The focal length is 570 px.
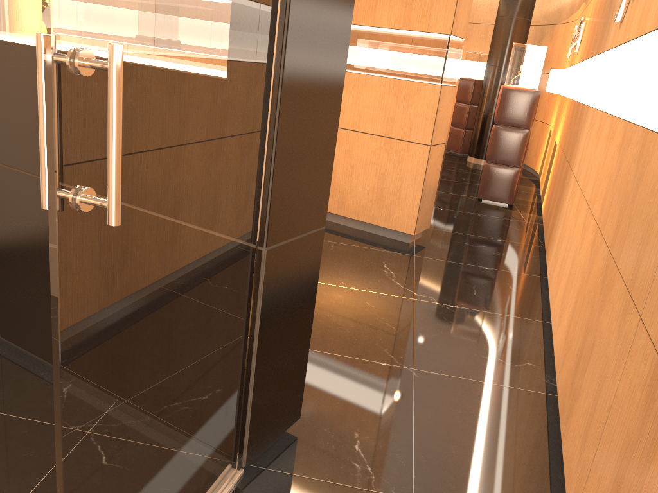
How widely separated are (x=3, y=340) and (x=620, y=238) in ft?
9.54

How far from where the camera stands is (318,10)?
70.0 inches

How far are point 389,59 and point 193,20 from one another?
4.00 metres

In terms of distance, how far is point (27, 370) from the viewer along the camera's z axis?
8.72 ft

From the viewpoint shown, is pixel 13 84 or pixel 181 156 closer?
pixel 181 156

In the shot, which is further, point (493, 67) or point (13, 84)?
point (493, 67)

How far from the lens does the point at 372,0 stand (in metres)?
4.96

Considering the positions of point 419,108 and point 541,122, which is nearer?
point 419,108

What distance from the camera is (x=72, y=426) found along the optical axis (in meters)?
1.17

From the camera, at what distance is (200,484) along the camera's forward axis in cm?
187

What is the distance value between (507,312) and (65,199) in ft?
11.7

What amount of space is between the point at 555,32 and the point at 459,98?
2.13 metres

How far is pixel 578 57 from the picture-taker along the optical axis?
6812mm

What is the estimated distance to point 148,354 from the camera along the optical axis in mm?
1385

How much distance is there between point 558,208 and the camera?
5.06 m

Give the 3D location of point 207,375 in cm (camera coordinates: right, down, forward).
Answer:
(-37, 39, 173)

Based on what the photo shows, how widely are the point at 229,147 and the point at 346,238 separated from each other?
372 centimetres

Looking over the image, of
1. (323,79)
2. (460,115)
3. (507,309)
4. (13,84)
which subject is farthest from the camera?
(460,115)

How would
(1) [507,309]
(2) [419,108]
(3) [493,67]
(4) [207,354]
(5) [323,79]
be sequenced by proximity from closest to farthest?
(4) [207,354], (5) [323,79], (1) [507,309], (2) [419,108], (3) [493,67]

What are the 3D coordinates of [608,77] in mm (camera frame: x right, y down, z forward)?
(1840, -1112, 3756)

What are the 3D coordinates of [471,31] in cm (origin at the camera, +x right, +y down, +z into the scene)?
(302, -454, 1204)

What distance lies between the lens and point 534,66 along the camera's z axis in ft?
22.8

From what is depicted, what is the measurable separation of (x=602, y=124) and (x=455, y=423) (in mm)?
2069
